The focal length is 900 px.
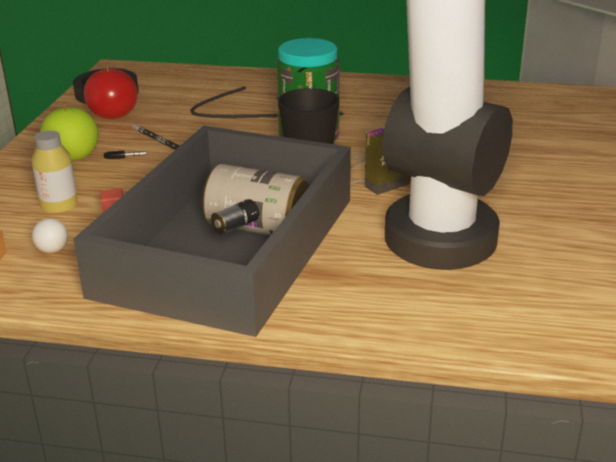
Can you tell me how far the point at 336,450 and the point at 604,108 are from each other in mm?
958

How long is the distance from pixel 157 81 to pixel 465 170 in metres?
0.735

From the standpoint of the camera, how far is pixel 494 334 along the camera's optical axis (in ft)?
2.924

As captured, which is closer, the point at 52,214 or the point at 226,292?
the point at 226,292

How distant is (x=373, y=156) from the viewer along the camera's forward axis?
1127mm

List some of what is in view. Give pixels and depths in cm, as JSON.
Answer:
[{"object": "plug", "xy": [122, 154], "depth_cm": 124.0}, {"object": "bottle", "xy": [53, 173], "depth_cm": 109.0}, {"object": "can", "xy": [256, 188], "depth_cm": 101.6}, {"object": "cup", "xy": [309, 121], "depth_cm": 114.5}]

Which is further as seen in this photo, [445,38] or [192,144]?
[192,144]

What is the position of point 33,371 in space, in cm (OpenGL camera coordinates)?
(-18.7, -9.6, -60.9)

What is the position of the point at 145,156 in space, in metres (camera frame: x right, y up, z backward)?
(-0.226, 0.104, -1.252)

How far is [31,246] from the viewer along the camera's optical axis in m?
1.049

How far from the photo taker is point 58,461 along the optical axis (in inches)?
25.62

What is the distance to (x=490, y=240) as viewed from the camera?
99.6 cm

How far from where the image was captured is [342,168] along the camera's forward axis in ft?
3.530

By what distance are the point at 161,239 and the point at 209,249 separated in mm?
63

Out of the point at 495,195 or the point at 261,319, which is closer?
the point at 261,319

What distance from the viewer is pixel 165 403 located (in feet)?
1.975

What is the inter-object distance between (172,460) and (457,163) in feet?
1.482

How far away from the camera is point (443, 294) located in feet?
3.125
